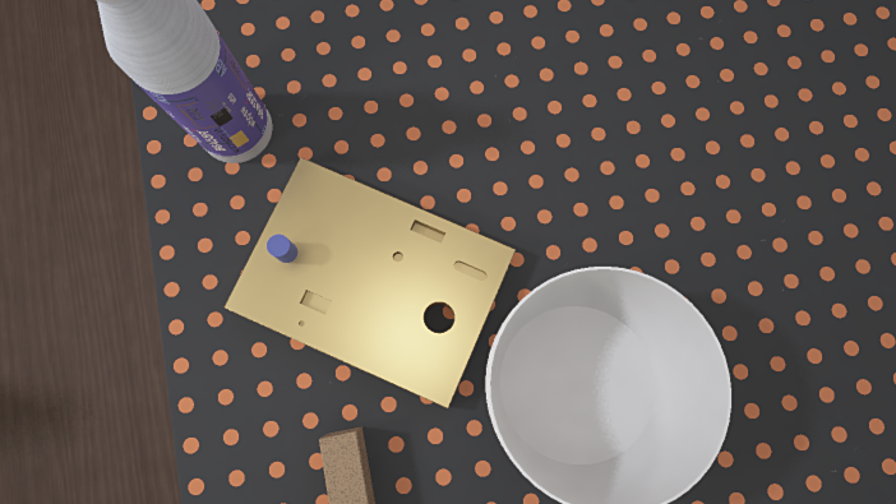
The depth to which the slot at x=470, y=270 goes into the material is 0.006 meters.
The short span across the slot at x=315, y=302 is 0.011 meters.
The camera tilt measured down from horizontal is 78°.
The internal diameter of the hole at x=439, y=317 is 0.024 meters.
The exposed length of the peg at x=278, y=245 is 0.024 meters.
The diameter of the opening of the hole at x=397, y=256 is 0.008 meters.
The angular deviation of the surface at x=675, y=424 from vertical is 15°.
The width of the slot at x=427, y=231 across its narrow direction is 0.009 meters.
